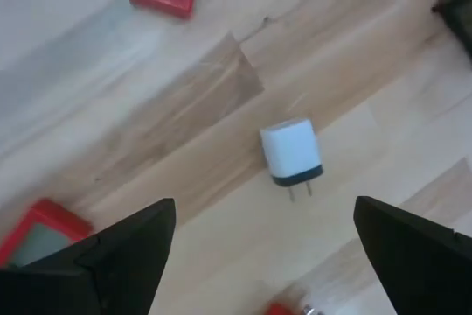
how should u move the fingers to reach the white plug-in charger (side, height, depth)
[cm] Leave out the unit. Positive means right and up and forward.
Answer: (2, 0, 6)
